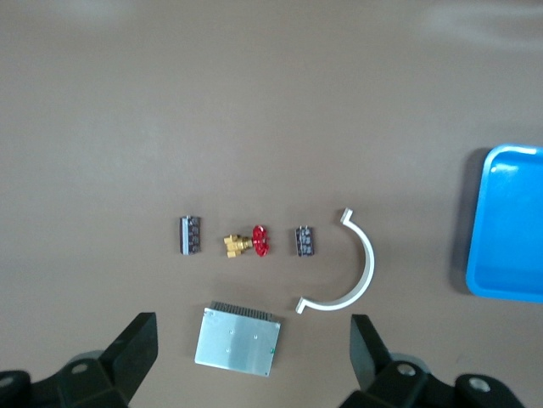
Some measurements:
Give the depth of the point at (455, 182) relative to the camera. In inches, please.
The depth is 22.7 in.
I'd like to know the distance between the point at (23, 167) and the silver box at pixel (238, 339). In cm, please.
Somewhere around 47.0 cm.
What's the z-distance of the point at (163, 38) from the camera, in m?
About 0.547 m.
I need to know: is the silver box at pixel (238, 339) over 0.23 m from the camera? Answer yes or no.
Yes.
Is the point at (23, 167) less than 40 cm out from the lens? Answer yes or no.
No.
